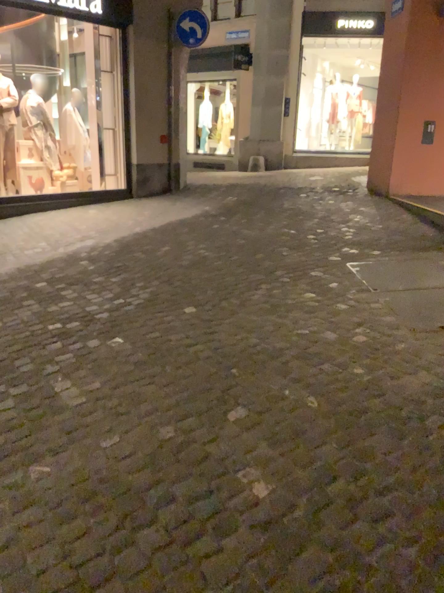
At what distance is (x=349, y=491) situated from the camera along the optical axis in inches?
68.2

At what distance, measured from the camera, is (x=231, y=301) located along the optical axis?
3.56 m

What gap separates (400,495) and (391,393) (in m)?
0.68

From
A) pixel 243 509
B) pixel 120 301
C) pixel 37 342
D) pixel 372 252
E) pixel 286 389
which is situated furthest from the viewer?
pixel 372 252

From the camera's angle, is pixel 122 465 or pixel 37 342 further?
pixel 37 342

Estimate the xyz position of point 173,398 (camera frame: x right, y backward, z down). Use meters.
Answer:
(-0.23, -2.37, 0.52)

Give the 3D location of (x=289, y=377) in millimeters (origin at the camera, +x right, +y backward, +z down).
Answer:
(345, -2500, 443)

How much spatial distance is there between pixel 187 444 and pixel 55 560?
0.65 metres

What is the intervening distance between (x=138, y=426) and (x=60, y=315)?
5.22 feet

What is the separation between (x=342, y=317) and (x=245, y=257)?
160 cm

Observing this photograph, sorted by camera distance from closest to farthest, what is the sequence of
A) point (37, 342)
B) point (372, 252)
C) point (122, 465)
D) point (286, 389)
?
point (122, 465), point (286, 389), point (37, 342), point (372, 252)

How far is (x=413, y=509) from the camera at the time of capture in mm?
1650

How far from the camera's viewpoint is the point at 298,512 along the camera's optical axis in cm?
165

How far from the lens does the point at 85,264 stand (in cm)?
472

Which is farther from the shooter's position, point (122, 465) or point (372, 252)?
point (372, 252)

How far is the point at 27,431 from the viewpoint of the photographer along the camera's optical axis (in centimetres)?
219

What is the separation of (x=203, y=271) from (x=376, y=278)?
1.44 meters

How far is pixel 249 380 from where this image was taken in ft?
8.19

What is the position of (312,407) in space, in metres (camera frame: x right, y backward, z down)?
(0.41, -2.23, 0.53)

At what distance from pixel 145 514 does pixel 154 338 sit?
4.71 feet

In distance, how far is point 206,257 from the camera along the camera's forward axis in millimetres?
4691

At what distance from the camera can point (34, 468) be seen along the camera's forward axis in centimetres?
195
